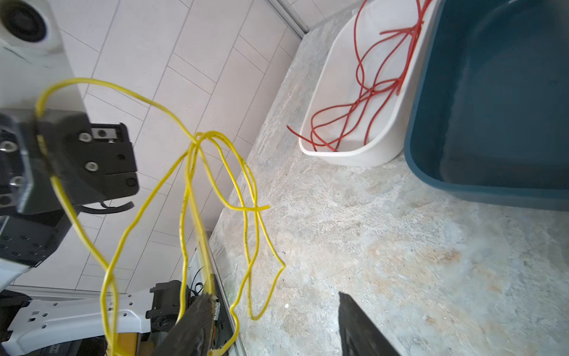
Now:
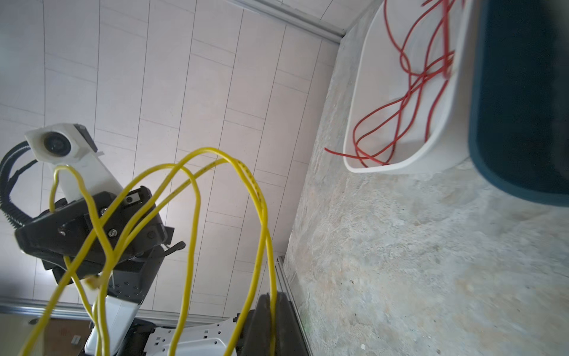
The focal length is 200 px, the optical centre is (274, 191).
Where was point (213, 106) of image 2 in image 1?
[155, 44]
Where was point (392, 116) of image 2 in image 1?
[341, 116]
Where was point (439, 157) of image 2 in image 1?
[375, 154]
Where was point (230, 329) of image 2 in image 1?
[146, 300]
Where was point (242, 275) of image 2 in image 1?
[159, 247]
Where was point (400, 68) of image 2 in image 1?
[355, 78]
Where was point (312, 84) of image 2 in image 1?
[270, 66]
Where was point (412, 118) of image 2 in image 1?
[356, 122]
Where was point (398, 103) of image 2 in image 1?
[348, 107]
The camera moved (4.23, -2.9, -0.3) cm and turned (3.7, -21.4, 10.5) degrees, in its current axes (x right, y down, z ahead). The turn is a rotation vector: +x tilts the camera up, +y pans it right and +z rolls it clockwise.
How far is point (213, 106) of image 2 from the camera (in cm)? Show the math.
Same point in image 1: (155, 44)
Lens distortion: small, but non-square pixels can throw off triangulation
Depth by eye ~ 64.0 cm
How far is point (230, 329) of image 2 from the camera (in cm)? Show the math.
Same point in image 1: (146, 300)
Lens distortion: small, but non-square pixels can throw off triangulation
Depth by eye ~ 44.4 cm
